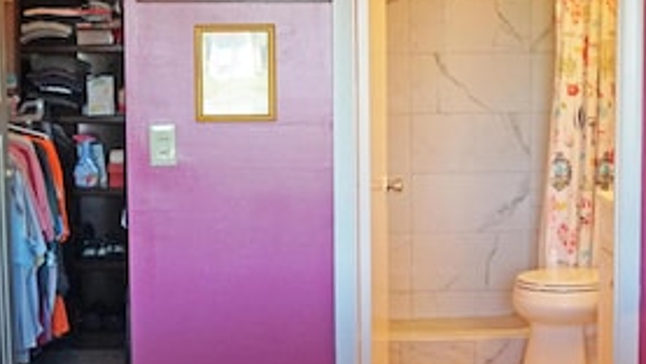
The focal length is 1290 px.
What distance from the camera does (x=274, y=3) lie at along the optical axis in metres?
3.58

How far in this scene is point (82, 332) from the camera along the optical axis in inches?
218

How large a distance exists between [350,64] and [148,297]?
88 cm

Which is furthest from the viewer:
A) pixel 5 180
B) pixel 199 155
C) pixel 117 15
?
pixel 117 15

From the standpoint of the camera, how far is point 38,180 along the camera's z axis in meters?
4.69

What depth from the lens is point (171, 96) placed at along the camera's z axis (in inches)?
143

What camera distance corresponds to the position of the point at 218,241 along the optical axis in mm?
3667

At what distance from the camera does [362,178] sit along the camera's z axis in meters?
3.68

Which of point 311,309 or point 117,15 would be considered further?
point 117,15

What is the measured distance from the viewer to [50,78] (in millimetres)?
5432

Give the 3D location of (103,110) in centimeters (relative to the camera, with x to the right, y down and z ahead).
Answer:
(-93, -30, 544)

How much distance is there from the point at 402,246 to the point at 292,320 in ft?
7.29

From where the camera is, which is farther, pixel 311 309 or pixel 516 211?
pixel 516 211

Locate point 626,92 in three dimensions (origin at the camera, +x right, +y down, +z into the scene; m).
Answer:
(0.85, -0.25, 3.60)

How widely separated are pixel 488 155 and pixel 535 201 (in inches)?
11.9

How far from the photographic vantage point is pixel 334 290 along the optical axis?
3.67 metres

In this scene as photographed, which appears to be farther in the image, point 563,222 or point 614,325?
point 563,222

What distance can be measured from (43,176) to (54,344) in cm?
101

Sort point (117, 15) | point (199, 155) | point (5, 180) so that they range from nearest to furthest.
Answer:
point (199, 155), point (5, 180), point (117, 15)

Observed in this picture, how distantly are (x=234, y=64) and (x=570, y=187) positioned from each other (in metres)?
2.35

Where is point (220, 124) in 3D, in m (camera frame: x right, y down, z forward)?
(-0.29, -0.16, 3.63)

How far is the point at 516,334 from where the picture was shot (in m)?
5.52

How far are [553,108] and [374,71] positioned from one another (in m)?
1.96
